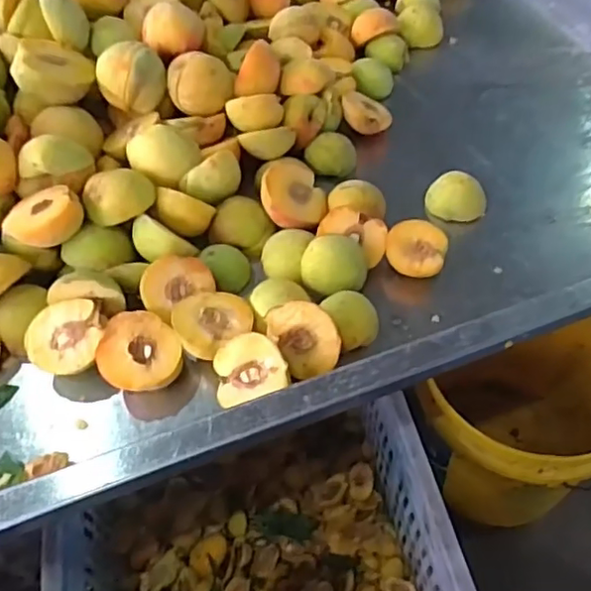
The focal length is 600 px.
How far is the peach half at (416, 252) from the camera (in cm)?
57.5
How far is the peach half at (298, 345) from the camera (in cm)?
50.4
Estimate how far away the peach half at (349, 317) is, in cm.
52.8
